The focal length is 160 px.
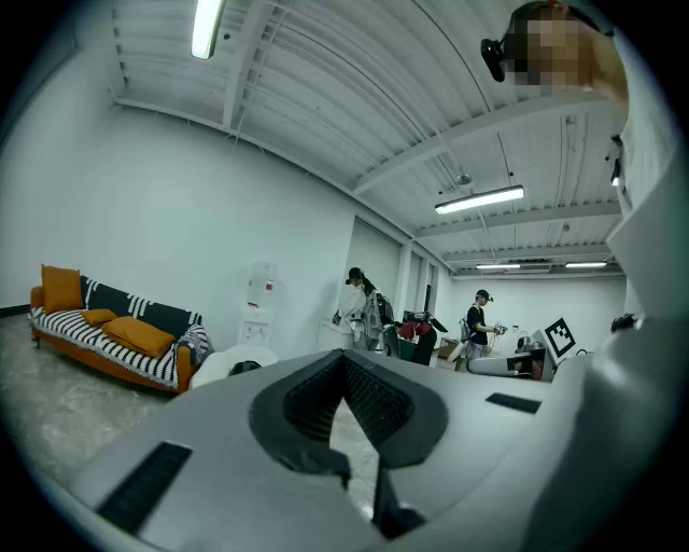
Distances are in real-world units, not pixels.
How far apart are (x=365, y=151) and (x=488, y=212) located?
2.234 m

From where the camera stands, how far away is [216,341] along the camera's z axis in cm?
140.0

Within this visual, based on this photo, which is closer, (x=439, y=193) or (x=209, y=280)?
(x=209, y=280)

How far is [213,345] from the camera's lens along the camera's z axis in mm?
1374

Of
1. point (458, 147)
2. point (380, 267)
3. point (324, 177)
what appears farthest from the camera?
point (380, 267)

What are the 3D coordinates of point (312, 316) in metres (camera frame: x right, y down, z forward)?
(-0.383, 0.603, 2.095)

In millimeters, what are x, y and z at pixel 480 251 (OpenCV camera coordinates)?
(3703, -521, 3509)

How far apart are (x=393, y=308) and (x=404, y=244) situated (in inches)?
58.94

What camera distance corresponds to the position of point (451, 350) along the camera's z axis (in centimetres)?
340.9

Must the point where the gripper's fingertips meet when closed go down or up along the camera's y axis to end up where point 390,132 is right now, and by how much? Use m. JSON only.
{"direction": "up", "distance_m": 1.545}

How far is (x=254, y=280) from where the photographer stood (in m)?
1.469

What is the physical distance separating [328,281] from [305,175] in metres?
1.551

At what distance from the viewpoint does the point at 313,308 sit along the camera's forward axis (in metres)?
2.104

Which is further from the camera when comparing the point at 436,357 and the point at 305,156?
the point at 436,357

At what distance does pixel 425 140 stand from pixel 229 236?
234.6cm

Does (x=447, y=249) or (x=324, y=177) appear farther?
(x=447, y=249)

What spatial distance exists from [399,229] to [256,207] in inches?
109.17

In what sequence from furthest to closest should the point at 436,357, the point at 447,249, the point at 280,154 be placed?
the point at 447,249, the point at 436,357, the point at 280,154

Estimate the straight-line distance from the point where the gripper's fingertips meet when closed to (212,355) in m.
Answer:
1.497

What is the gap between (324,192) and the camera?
2245 mm

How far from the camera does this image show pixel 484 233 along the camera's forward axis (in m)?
2.693

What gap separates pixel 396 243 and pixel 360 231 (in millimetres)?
1147

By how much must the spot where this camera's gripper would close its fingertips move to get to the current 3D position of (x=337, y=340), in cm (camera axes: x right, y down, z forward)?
(-5.5, 77.0, 173.4)

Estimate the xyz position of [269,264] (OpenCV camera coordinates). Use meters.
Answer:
(-0.730, -0.068, 1.567)

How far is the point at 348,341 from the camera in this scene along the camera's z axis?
1.823 meters

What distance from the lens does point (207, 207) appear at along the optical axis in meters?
1.368

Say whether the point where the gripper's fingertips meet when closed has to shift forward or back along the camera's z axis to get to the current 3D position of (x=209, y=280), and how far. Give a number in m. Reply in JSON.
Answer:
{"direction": "forward", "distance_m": 1.290}
